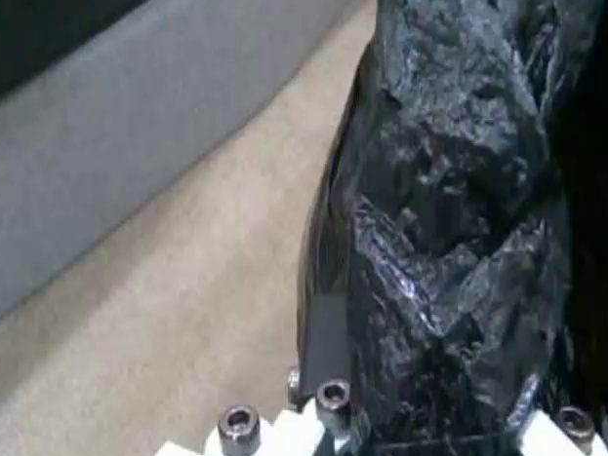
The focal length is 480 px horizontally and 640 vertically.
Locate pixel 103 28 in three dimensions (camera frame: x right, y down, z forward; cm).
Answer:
(-21.4, -16.0, 53.9)

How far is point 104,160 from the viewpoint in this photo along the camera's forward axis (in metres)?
0.583

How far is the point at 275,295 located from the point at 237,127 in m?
0.264

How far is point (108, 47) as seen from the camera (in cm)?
54.2

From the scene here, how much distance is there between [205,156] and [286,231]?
173mm

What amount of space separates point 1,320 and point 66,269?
7.9 centimetres

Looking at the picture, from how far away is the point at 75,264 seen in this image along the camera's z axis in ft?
1.964

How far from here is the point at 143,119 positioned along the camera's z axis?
606 millimetres

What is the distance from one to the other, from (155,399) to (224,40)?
37.4 cm

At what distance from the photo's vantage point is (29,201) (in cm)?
53.0

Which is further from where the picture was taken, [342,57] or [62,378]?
[342,57]

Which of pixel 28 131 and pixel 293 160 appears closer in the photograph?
pixel 28 131

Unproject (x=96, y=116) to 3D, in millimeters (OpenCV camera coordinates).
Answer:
(-232, -93, 557)

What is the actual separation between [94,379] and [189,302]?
116 millimetres

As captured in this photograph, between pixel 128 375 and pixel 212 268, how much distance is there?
0.135 metres

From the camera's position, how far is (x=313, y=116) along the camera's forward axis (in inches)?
29.79

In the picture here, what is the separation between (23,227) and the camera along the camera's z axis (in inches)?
21.12

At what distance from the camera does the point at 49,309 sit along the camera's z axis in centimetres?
56.2

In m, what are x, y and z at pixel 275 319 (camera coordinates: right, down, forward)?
(-0.031, 0.076, 0.531)

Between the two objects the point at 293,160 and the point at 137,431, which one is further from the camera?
the point at 293,160

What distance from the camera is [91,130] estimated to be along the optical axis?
1.830 ft
